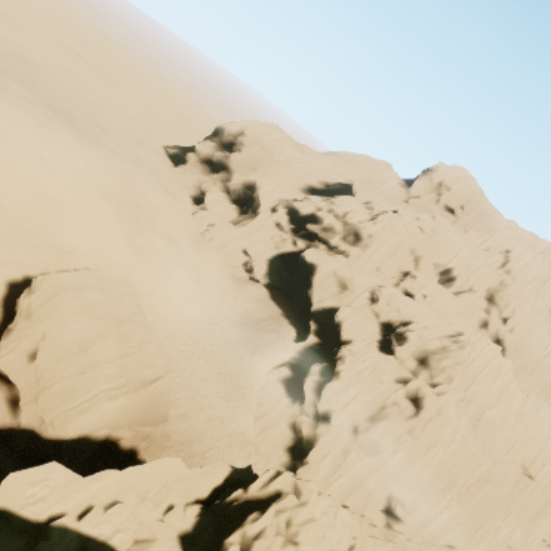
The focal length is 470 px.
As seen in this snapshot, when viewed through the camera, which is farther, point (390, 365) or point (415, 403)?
point (390, 365)

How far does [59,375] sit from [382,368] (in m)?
27.3

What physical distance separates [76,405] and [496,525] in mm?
28524

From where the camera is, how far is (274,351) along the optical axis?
4222 cm

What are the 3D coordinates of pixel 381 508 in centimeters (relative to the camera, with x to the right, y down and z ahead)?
(686, 1538, 3221)

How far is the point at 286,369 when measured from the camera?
40.6m

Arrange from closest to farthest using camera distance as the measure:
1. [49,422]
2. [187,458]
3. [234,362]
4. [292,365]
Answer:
[49,422], [187,458], [234,362], [292,365]

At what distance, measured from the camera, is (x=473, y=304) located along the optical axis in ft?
192

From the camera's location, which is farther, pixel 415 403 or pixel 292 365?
pixel 292 365

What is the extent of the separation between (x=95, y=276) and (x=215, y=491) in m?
14.0

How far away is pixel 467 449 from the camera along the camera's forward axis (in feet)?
112

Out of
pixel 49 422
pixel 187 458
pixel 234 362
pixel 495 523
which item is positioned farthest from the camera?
pixel 234 362

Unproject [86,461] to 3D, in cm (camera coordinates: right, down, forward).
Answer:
(-875, 856, 2139)

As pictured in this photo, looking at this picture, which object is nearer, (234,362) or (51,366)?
(51,366)

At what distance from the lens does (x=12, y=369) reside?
68.4ft

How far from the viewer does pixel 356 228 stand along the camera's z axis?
5760 centimetres

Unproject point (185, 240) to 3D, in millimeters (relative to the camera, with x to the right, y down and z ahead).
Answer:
(-10117, -3887, 52118)

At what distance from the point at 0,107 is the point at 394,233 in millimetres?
42381

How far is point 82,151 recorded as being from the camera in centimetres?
4327

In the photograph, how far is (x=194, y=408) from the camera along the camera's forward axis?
31965 millimetres

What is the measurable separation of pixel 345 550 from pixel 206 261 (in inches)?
1576

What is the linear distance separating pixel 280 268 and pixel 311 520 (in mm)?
45081

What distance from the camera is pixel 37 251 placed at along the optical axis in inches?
1121
